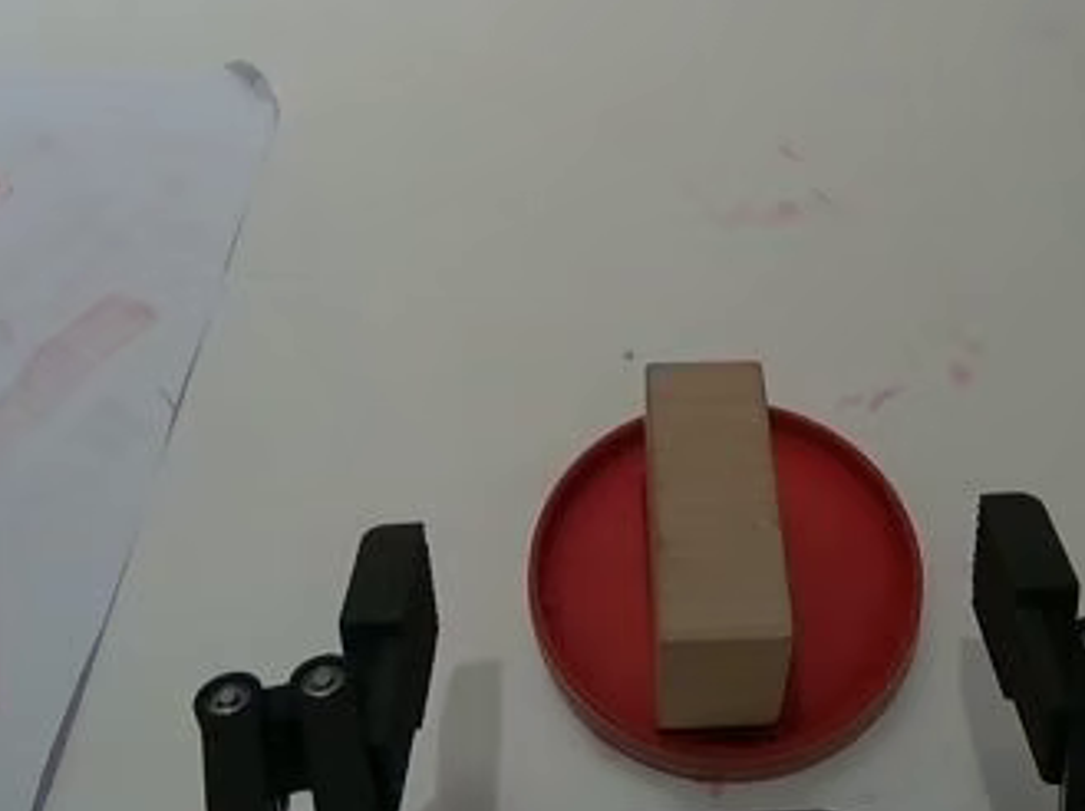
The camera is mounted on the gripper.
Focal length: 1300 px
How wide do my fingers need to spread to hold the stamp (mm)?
19 mm
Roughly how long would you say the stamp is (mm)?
55 mm
